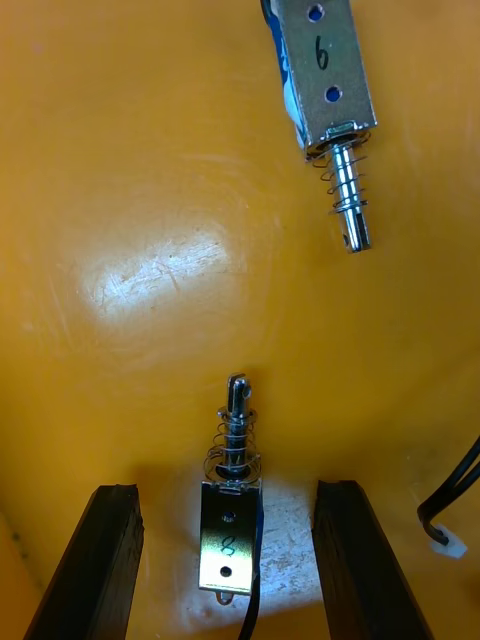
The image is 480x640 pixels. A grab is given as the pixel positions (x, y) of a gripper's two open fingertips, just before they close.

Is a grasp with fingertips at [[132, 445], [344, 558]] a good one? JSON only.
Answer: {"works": true}

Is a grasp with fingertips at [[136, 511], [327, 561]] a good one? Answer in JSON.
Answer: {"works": true}

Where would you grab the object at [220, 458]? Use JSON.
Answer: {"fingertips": [[165, 463], [306, 474]]}

